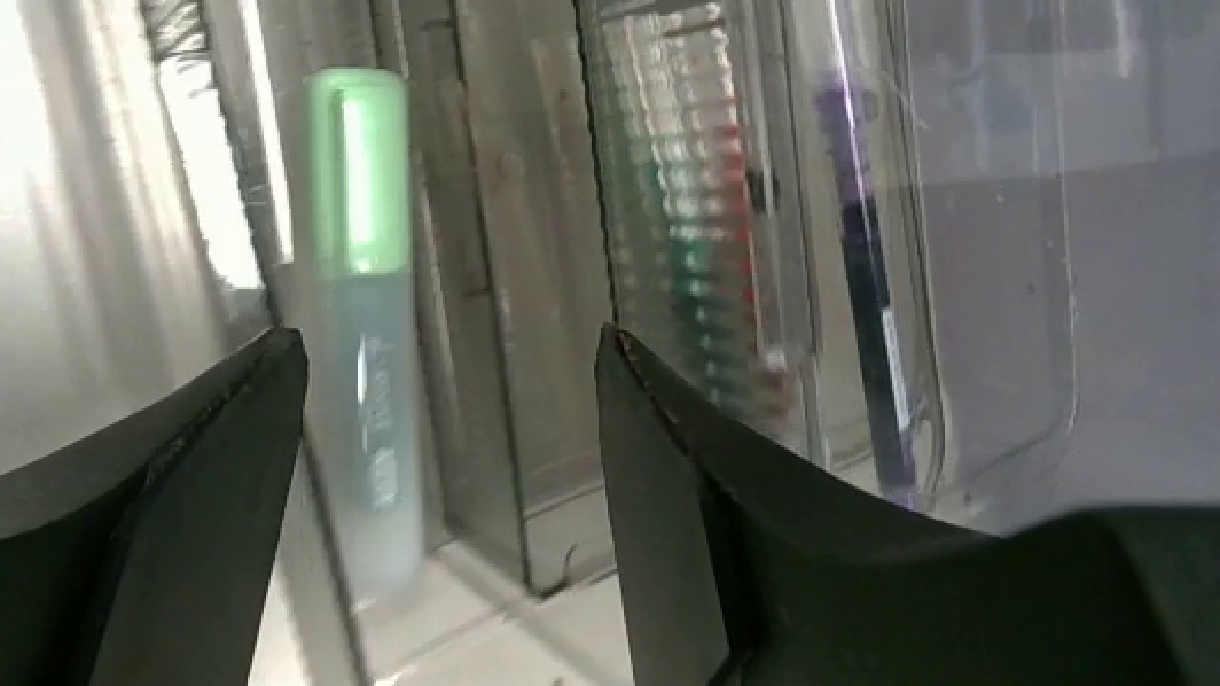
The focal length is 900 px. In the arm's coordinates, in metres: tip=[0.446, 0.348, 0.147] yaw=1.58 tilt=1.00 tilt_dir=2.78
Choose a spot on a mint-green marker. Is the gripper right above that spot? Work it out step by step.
Mint-green marker: at (361, 248)
Going straight down, the gripper lands at: (335, 327)
Offset right in the picture ≈ 0.005 m
Offset up in the picture ≈ 0.017 m
Picture right, in the arm's axes = (cos(yaw), sin(yaw)) = (cos(1.58), sin(1.58)) = (-0.009, 1.000)
Picture up, in the arm's axes = (-sin(yaw), cos(yaw)) = (-1.000, -0.009)
Move = offset right · picture right + offset up · picture up = 0.005 · (-0.009, 1.000) + 0.017 · (-1.000, -0.009) = (-0.017, 0.005) m
Target = tip + move = (0.446, 0.348) + (-0.017, 0.005) = (0.429, 0.353) m
Length of the move = √((-0.017)² + 0.005²) = 0.018 m
Lined up (within 0.02 m)? 0.018 < 0.02, so yes
